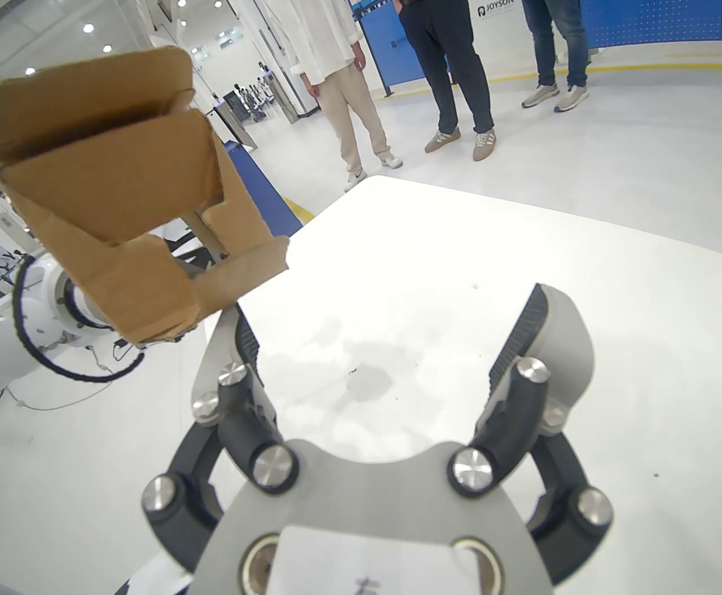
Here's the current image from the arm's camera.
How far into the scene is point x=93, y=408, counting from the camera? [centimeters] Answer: 165.5 cm.
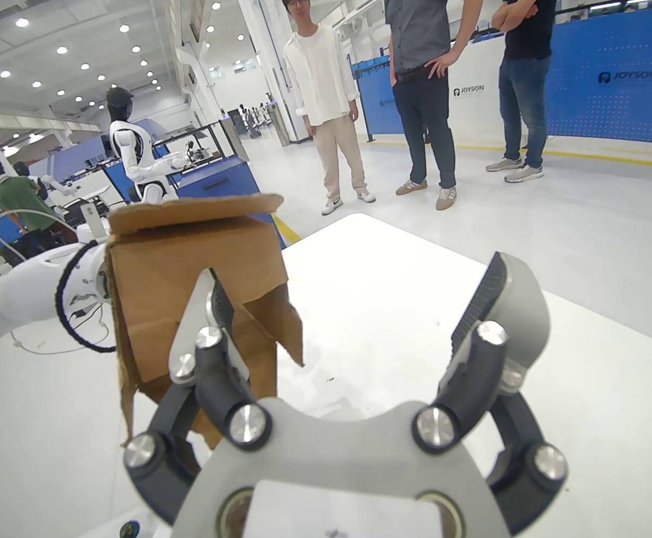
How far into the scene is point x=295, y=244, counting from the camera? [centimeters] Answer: 82.5 cm.
